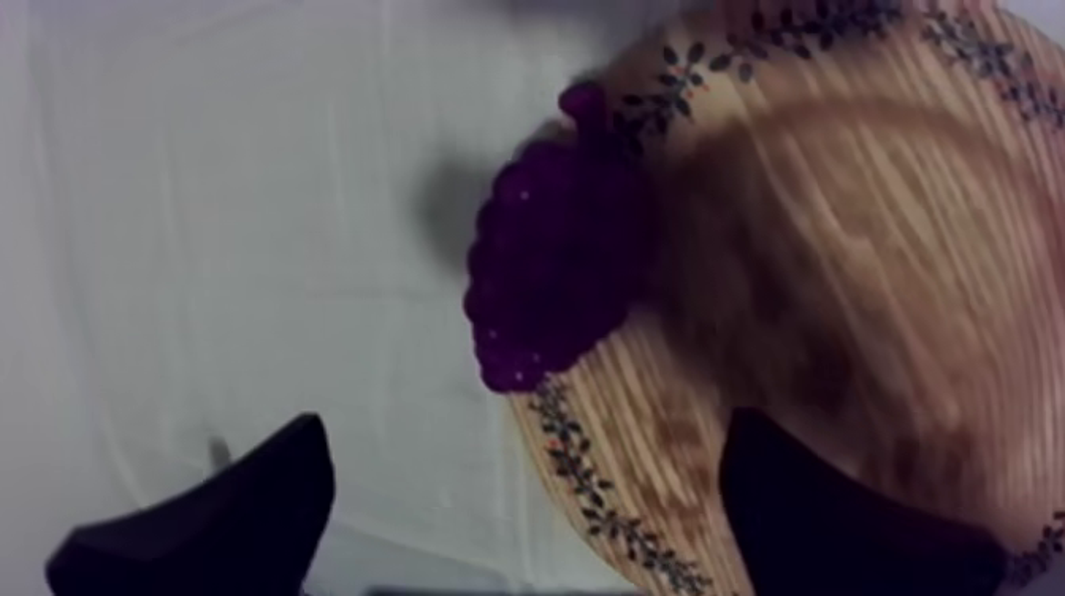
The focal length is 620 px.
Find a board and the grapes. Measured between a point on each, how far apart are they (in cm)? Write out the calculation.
Board: at (856, 238), depth ≈ 21.6 cm
Grapes: at (555, 278), depth ≈ 21.1 cm
Gap across the image ≈ 11.7 cm
Depth gap = 21.6 - 21.1 = 0.5 cm
Straight-line distance = √(gap across the image² + depth gap²) = √(11.7² + 0.5²) = 11.7 cm
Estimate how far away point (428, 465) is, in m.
0.34
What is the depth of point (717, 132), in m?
0.22
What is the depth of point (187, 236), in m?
0.35
